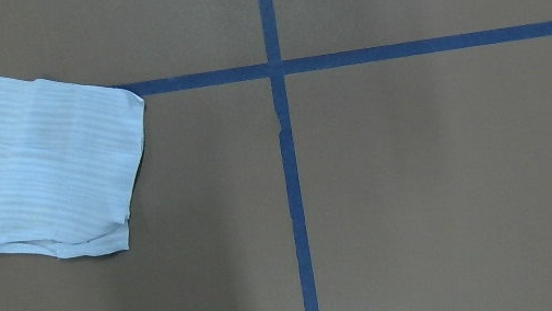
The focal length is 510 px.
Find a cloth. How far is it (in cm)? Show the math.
Location: (65, 144)
Endpoints: (55, 255), (66, 83)
Apparent size = sqrt((66 - 55)**2 + (255 - 83)**2) = 172 px
Physical size ~ 12.1 cm
Depth = focal length * physical size / apparent size = 510 * 12.1 / 172 = 35.9 cm
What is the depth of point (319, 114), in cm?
36.1
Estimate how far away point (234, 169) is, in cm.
36.0
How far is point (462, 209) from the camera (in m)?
0.364
